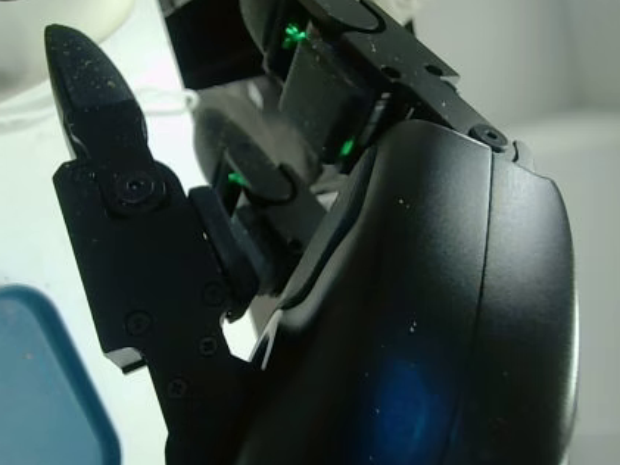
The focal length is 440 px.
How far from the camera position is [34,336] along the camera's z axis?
25.7 centimetres

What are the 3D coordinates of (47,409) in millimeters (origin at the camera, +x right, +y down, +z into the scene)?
(-161, 109, 257)

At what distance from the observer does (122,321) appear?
0.069 meters

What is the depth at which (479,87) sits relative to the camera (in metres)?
3.188

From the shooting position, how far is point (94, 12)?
12.5cm

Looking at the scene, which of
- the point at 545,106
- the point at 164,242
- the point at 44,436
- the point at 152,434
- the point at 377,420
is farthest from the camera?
the point at 545,106

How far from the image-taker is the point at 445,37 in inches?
124.40

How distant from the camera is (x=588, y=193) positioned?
295.2 cm

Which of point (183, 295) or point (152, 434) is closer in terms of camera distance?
point (183, 295)

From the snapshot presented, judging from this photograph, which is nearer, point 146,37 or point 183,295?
point 183,295

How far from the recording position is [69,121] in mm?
80

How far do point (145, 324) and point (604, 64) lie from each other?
3.700 metres

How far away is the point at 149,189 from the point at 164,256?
0.52 inches

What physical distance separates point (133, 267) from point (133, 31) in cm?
45.4

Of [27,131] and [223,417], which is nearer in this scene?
[223,417]

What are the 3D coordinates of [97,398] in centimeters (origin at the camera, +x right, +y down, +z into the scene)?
(-14.4, 11.3, 28.9)

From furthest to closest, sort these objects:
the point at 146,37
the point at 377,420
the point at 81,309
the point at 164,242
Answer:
the point at 146,37 > the point at 81,309 > the point at 164,242 > the point at 377,420

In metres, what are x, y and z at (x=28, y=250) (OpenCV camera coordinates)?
(-0.182, 0.012, 0.269)

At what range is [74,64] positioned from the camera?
86 mm

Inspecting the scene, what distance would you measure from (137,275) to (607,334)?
3640 mm

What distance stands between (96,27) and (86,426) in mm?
264

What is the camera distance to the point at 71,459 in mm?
268

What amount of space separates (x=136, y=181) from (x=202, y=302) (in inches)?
1.01
